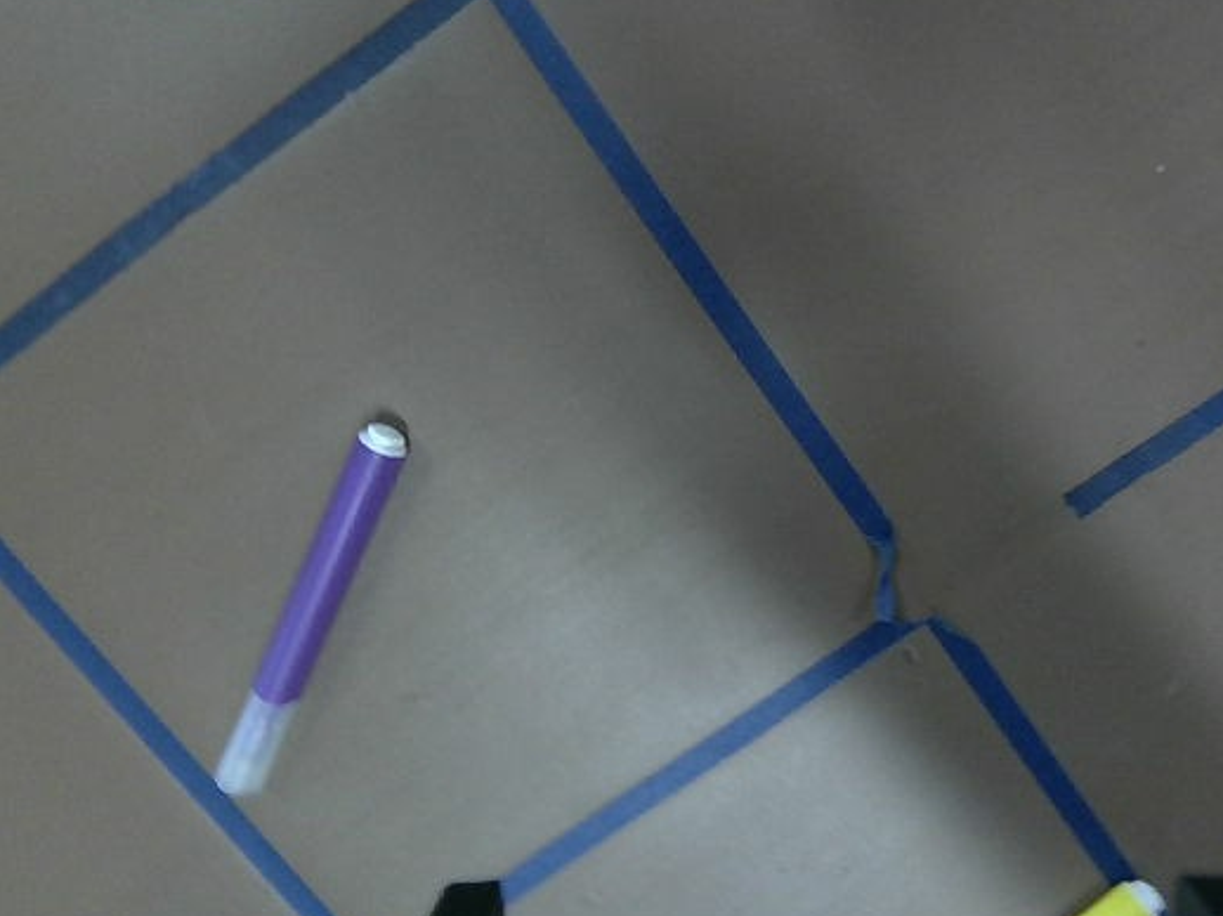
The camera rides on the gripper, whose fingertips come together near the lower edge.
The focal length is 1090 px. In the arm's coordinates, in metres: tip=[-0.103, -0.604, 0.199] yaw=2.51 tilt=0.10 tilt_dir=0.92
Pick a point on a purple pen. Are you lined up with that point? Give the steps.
Purple pen: pixel (378, 454)
Going straight down, the gripper lands at: (797, 548)
Error right in the image ≈ -0.130 m
Error up in the image ≈ 0.036 m
Image right, in the arm's axes = (cos(yaw), sin(yaw)) = (cos(2.51), sin(2.51)) = (-0.807, 0.590)
Image up, in the arm's axes = (-sin(yaw), cos(yaw)) = (-0.590, -0.807)
Move = error right * image right + error up * image up = -0.130 * (-0.807, 0.590) + 0.036 * (-0.590, -0.807) = (0.084, -0.106) m
Goal = tip + move = (-0.103, -0.604) + (0.084, -0.106) = (-0.019, -0.710) m
Length of the move = sqrt(0.084^2 + (-0.106)^2) = 0.135 m
Lined up (within 0.02 m)? 0.135 >= 0.02, so no
